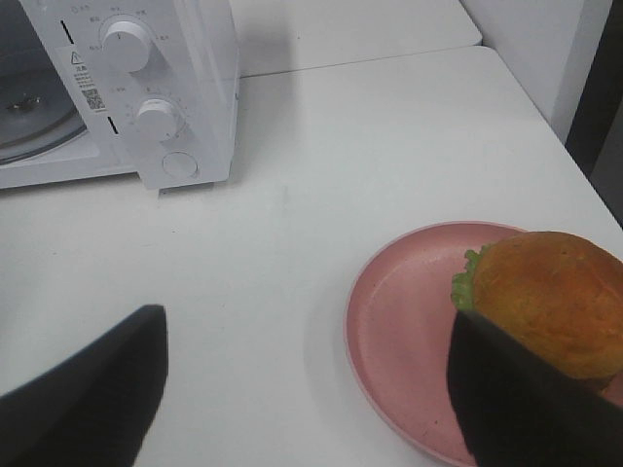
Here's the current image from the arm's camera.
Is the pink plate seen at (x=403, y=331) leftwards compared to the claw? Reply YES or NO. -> NO
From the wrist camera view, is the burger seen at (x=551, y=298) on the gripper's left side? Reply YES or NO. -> NO
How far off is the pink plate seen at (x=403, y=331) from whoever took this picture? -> 38 cm
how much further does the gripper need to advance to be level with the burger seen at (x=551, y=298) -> 13 cm
